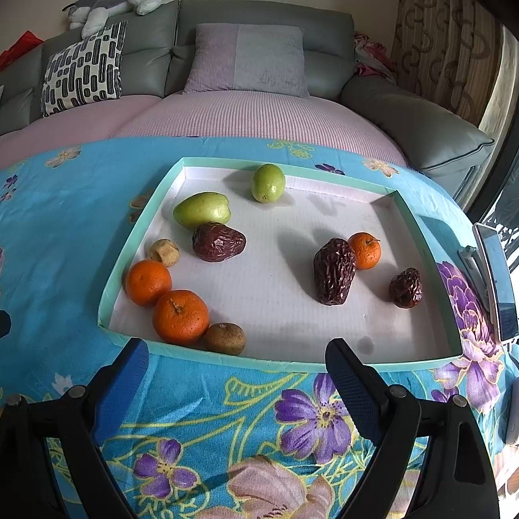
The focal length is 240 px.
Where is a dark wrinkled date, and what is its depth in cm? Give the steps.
Position in the image: (215, 242)
Edge pixels: (192, 242), (245, 242)
Span in the image = 245 - 192 = 53 px
True span ≈ 4.5 cm
Depth = focal length · true span / span in the image = 240 · 4.5 / 53 = 20.4 cm
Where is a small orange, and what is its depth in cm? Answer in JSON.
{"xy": [148, 280], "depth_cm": 17.0}
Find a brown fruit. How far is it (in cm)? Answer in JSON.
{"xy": [335, 262], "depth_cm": 18.5}
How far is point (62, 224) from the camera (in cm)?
24.9
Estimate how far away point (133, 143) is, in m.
0.373
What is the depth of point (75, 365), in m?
0.153
